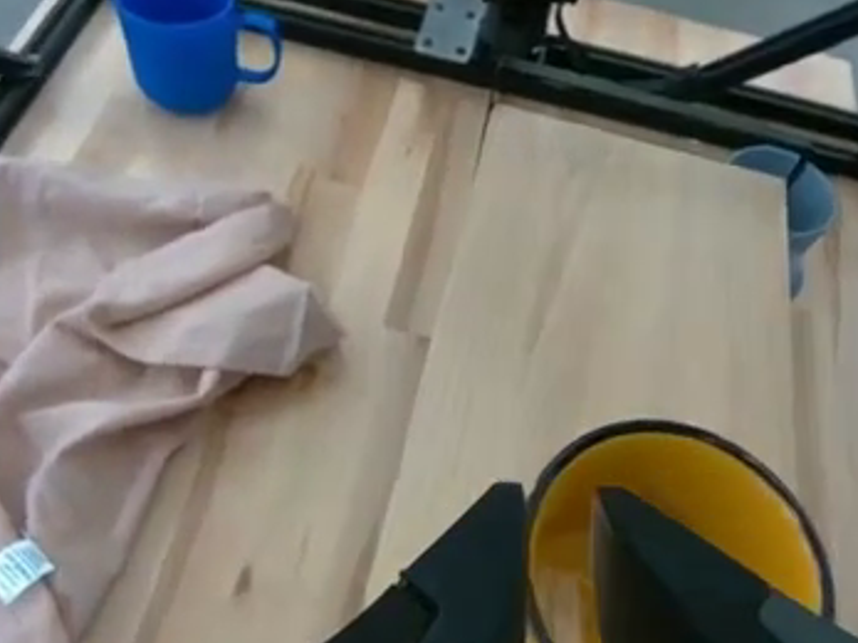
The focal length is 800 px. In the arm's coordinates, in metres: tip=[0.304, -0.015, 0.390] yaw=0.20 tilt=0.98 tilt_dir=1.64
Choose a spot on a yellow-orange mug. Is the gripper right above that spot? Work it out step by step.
Yellow-orange mug: pixel (725, 498)
Where the gripper would land: below the image
Gap right in the image ≈ 0.112 m
Gap up in the image ≈ 0.093 m
Image right, in the arm's axes = (cos(yaw), sin(yaw)) = (cos(0.20), sin(0.20)) = (0.980, 0.199)
Image up, in the arm's axes = (-sin(yaw), cos(yaw)) = (-0.199, 0.980)
Move = gap right × image right + gap up × image up = 0.112 × (0.980, 0.199) + 0.093 × (-0.199, 0.980) = (0.091, 0.113) m
Target = tip + move = (0.304, -0.015) + (0.091, 0.113) = (0.395, 0.098) m
Distance to move = √(0.091² + 0.113²) = 0.145 m
Lined up (within 0.02 m)? 0.145 ≥ 0.02, so no
